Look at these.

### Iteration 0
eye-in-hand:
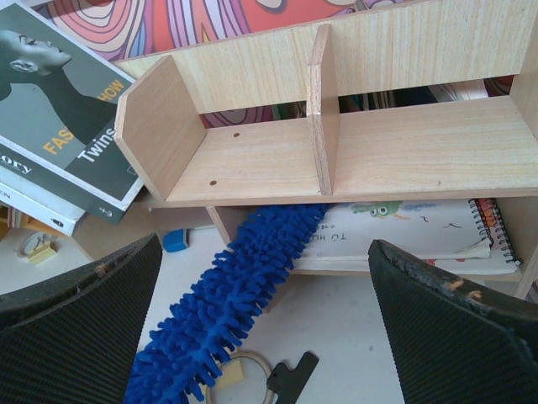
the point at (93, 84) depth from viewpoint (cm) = 38
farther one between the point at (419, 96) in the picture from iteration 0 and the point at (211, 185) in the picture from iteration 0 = point at (419, 96) in the picture from iteration 0

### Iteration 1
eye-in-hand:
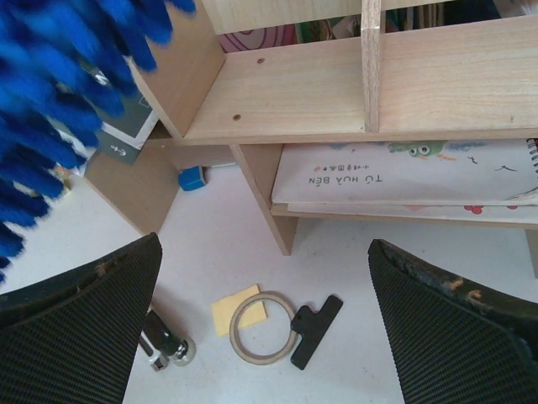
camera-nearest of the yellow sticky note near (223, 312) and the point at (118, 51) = point at (118, 51)
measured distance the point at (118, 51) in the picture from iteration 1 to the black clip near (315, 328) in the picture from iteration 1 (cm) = 40
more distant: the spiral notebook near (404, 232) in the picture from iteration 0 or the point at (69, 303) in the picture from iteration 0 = spiral notebook near (404, 232) in the picture from iteration 0
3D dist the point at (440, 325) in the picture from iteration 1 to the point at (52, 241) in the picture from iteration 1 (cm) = 75
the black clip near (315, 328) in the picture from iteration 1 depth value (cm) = 43
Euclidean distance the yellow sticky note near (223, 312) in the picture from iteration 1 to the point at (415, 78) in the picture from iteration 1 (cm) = 38
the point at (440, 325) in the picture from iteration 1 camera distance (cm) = 9
